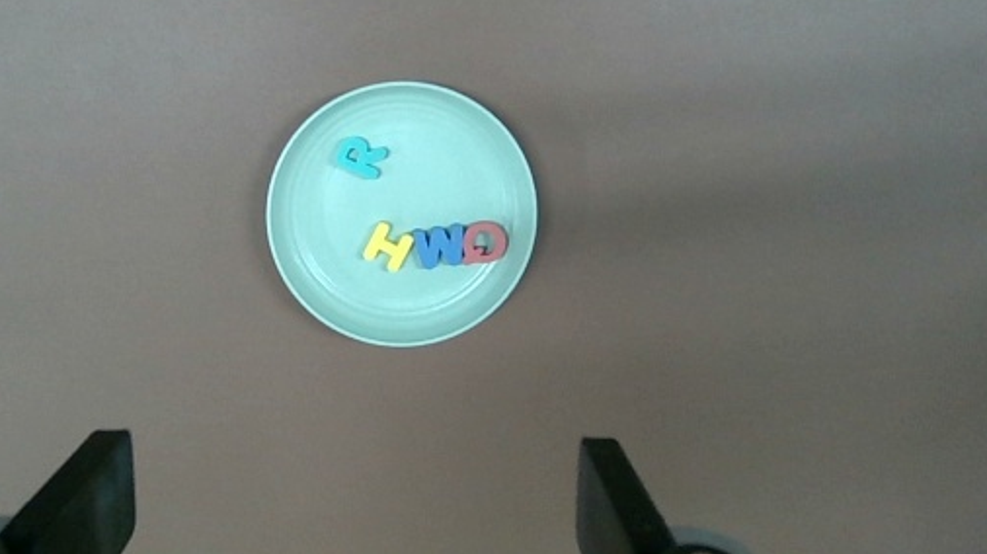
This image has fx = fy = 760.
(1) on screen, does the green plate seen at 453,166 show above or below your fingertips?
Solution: above
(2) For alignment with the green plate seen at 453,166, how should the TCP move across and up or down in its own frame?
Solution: right: 46 millimetres and up: 43 millimetres
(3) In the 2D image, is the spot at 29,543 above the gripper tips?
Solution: no
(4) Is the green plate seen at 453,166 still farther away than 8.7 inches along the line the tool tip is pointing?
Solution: yes
